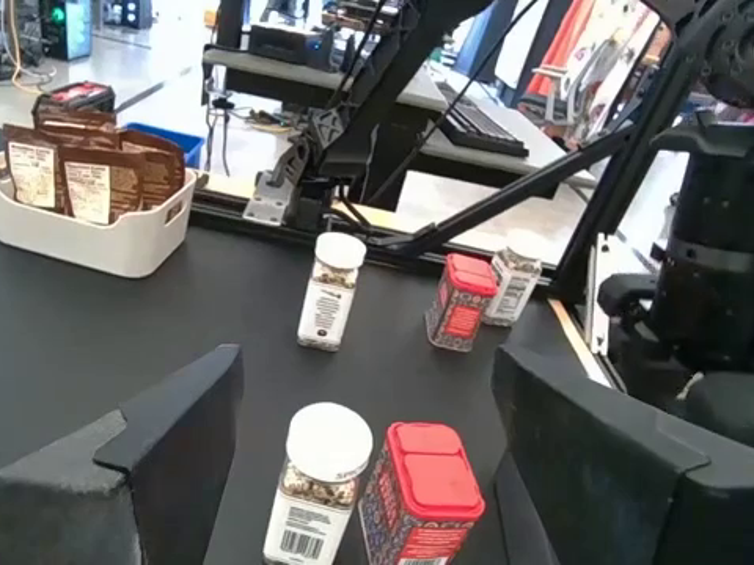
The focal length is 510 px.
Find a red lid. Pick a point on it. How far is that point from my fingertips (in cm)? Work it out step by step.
Where the fingertips would meet: at (366, 376), depth ≈ 11.0 cm
Red lid: at (439, 488), depth ≈ 28.5 cm
Ahead = object depth − fingertip depth = 28.5 − 11.0 = 17.5 cm
Right of the fingertips ≈ 5.7 cm
Down from the fingertips ≈ 9.4 cm
Total distance = √(ahead² + right² + down²) = √(17.5² + 5.7² + 9.4²) = 20.7 cm
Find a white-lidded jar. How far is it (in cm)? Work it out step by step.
Location: (341, 250)
Opposite edges: (319, 347), (343, 233)
Span in the image = √((343 − 319)² + (347 − 233)²) = 116 px
Physical span ≈ 11.1 cm
Distance = focal length × physical span ÷ span in the image = 510 × 11.1 ÷ 116 = 48.8 cm
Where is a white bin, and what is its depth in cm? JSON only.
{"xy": [124, 248], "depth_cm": 50.9}
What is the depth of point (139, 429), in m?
0.069
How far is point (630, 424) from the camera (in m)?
0.069
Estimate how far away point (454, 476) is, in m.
0.294
